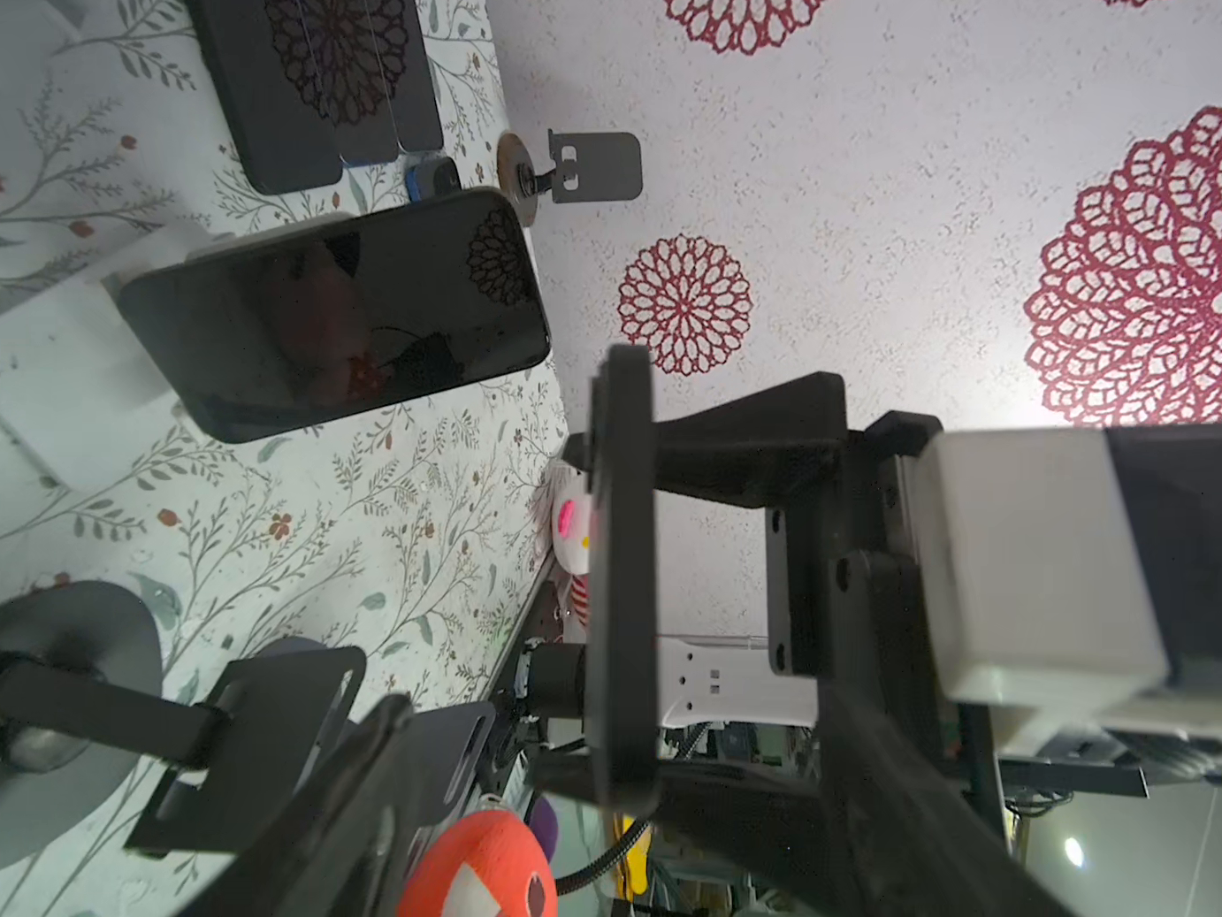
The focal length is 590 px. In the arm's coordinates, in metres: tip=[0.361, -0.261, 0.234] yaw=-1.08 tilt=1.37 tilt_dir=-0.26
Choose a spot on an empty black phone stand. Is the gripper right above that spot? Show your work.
Empty black phone stand: at (11, 721)
Going straight down, the gripper lands: left of the picture
Gap right in the picture ≈ 0.053 m
Gap up in the picture ≈ -0.016 m
Picture right, in the arm's axes = (cos(yaw), sin(yaw)) = (cos(-1.08), sin(-1.08)) = (0.471, -0.882)
Picture up, in the arm's axes = (-sin(yaw), cos(yaw)) = (0.882, 0.471)
Move = gap right × picture right + gap up × picture up = 0.053 × (0.471, -0.882) + (-0.016) × (0.882, 0.471) = (0.011, -0.054) m
Target = tip + move = (0.361, -0.261) + (0.011, -0.054) = (0.372, -0.315) m
Distance to move = √(0.011² + (-0.054)²) = 0.055 m
Lined up (within 0.02 m)? 0.055 ≥ 0.02, so no
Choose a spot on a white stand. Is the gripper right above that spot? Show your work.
White stand: at (46, 372)
Going straight down, the gripper lands: left of the picture
Gap right in the picture ≈ 0.036 m
Gap up in the picture ≈ 0.092 m
Picture right, in the arm's axes = (cos(yaw), sin(yaw)) = (cos(-1.08), sin(-1.08)) = (0.471, -0.882)
Picture up, in the arm's axes = (-sin(yaw), cos(yaw)) = (0.882, 0.471)
Move = gap right × picture right + gap up × picture up = 0.036 × (0.471, -0.882) + 0.092 × (0.882, 0.471) = (0.098, 0.012) m
Target = tip + move = (0.361, -0.261) + (0.098, 0.012) = (0.459, -0.249) m
Distance to move = √(0.098² + 0.012²) = 0.099 m
Lined up (within 0.02 m)? 0.099 ≥ 0.02, so no
